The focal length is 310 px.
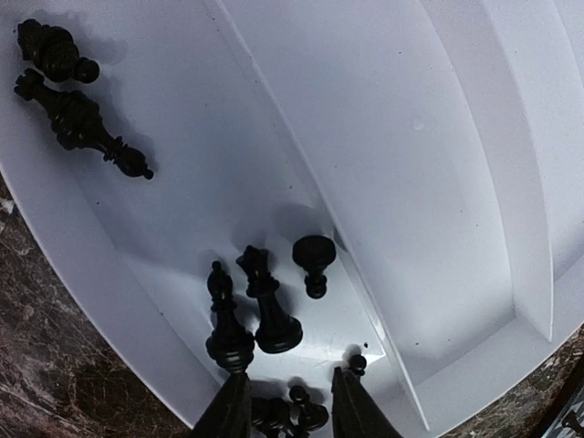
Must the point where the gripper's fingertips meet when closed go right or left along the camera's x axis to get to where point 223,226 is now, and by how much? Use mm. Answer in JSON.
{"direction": "left", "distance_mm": 25}

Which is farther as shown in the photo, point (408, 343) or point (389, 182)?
point (408, 343)

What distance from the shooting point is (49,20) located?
8.3cm

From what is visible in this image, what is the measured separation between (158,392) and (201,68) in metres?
0.114

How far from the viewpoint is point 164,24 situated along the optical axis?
3.64 inches

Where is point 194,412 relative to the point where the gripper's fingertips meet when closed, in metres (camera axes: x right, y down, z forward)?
(-0.037, 0.020, 0.009)

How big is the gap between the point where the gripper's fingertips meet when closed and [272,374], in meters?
0.044

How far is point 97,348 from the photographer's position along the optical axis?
0.410 feet

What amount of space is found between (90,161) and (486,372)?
0.207 m

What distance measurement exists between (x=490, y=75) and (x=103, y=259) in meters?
0.157

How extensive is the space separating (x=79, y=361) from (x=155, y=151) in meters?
0.116

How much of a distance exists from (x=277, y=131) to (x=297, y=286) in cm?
6.0

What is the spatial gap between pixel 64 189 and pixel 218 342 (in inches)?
3.16

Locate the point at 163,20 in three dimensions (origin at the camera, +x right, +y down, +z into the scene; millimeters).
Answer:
(-44, -72, 92)

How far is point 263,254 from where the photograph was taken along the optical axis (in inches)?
4.44

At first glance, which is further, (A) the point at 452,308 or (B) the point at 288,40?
(A) the point at 452,308

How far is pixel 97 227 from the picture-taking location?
0.336 ft

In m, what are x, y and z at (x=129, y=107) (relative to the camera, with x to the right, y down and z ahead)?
(-0.056, -0.041, 0.099)

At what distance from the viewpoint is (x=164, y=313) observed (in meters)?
0.119

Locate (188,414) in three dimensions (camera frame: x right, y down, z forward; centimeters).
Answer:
(-3.6, 7.3, 9.8)

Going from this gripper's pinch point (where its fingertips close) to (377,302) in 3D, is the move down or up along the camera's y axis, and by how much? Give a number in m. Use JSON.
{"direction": "up", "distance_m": 0.018}

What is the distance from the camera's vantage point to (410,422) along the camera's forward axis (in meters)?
0.126

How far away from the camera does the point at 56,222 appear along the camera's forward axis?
0.269 ft

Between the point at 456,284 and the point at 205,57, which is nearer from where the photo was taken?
the point at 205,57

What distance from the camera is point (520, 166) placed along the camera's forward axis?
0.100 m
